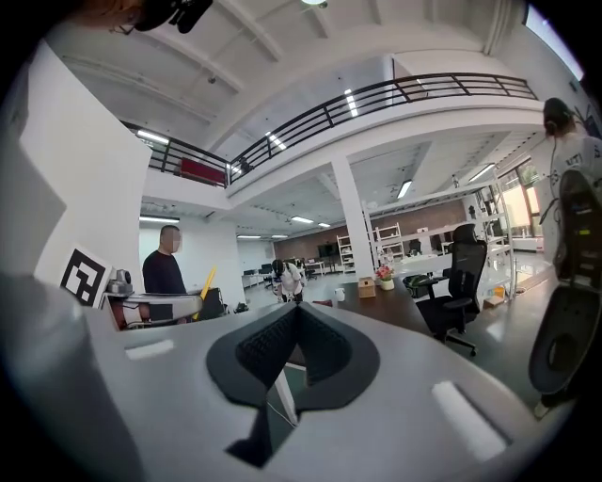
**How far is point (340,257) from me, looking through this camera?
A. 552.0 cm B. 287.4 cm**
A.

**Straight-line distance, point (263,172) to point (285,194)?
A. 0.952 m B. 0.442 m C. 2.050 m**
A.

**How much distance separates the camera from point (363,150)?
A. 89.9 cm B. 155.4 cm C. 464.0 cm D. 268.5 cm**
B.

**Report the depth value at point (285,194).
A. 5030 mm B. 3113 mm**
B.

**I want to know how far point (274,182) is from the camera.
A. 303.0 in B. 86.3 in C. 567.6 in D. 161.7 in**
B.

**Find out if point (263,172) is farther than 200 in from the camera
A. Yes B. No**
B.

